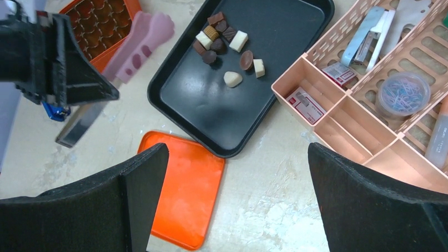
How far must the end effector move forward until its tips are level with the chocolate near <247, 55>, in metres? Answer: 0.293 metres.
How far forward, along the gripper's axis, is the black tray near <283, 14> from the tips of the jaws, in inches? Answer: 14.4 inches.
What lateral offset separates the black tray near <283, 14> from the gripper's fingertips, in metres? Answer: 0.085 metres to the right.
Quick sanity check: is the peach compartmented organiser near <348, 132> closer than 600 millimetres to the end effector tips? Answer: Yes.
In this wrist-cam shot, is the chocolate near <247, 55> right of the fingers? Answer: Yes.
